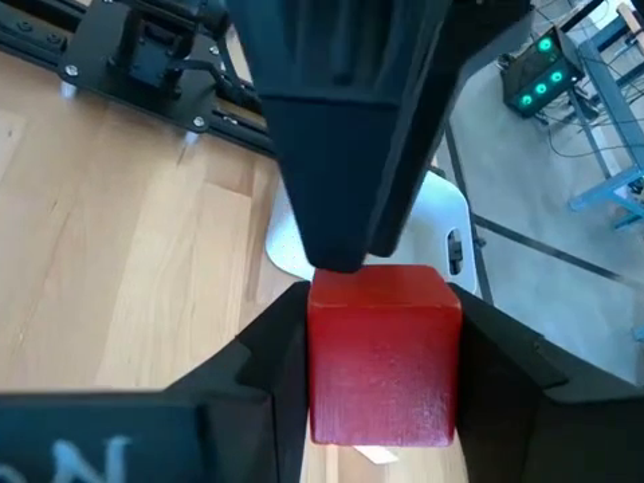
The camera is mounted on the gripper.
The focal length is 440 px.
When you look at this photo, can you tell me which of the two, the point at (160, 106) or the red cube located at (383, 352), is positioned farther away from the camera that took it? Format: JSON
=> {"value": "point at (160, 106)"}
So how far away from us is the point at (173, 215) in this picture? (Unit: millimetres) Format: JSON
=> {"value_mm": 369}
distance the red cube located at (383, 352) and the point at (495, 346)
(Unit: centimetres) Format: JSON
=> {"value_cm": 2.2}
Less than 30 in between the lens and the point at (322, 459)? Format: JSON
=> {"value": true}
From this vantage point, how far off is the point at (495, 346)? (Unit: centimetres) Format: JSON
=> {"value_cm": 7.3}
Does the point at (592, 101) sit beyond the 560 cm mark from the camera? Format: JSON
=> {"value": false}
